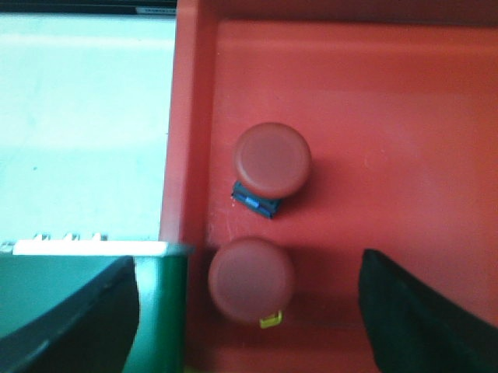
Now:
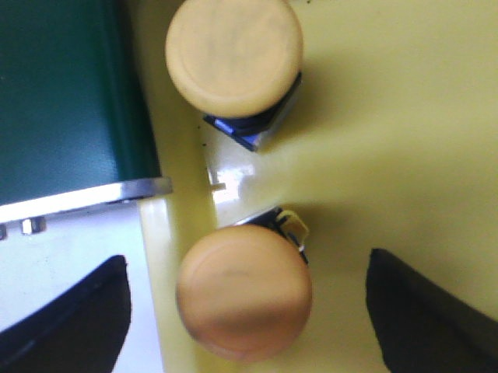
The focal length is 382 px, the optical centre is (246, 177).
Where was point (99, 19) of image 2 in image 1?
out of view
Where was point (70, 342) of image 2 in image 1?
on the gripper
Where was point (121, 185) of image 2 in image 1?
moved
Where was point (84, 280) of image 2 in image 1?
on the gripper
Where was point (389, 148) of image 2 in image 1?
out of view
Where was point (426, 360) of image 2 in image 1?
on the gripper
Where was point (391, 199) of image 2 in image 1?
out of view
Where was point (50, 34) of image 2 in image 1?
out of view
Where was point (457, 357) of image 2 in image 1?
on the gripper
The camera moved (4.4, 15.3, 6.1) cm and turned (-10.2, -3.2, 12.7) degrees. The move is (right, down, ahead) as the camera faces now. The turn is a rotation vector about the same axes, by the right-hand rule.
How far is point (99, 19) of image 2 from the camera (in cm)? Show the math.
Same point in image 1: out of view, so can't triangulate
Depth ≈ 11.9 cm
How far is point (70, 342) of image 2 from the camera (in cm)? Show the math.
Same point in image 1: it moves with the camera, so can't triangulate
Depth ≈ 7.9 cm
